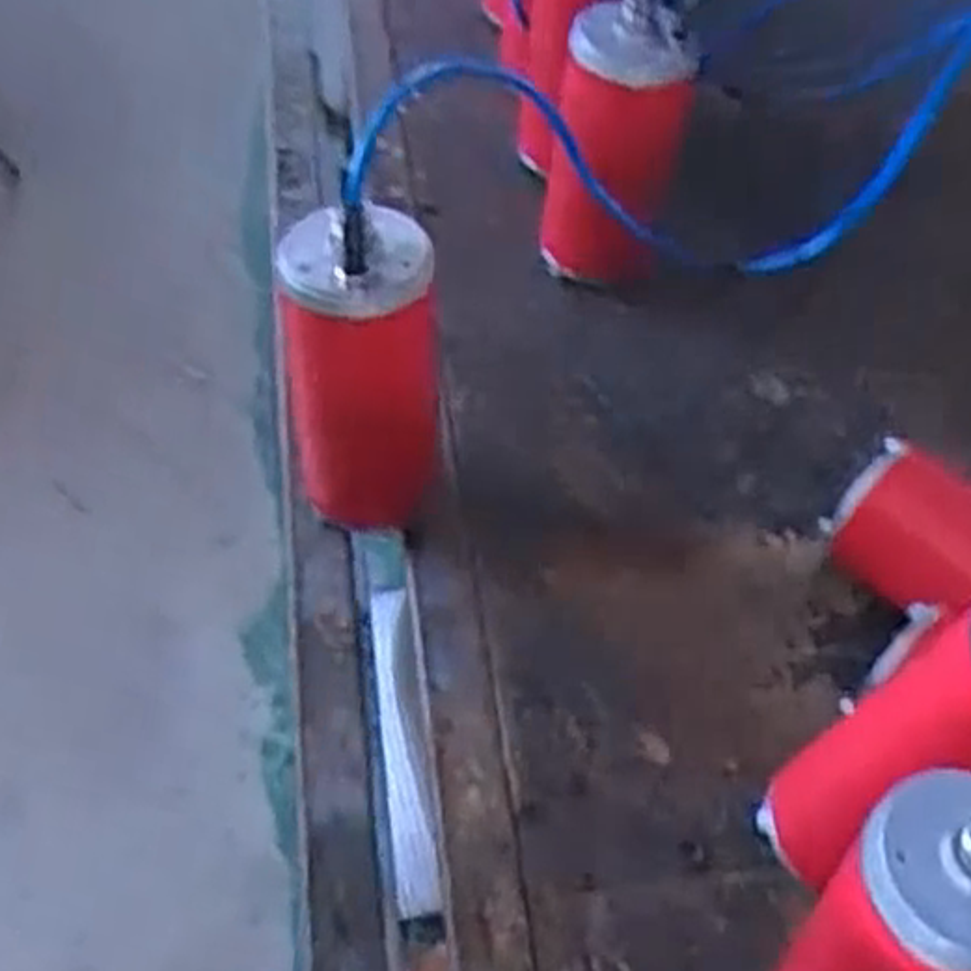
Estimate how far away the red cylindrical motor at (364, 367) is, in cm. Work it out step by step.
Edges: (366, 203), (374, 528)
True span ~ 16.9 cm
Apparent span = sqrt((374 - 366)**2 + (528 - 203)**2) = 325 px
Focal length ~ 1390 px
Distance = focal length * true span / apparent span = 1390 * 16.9 / 325 = 72.3 cm
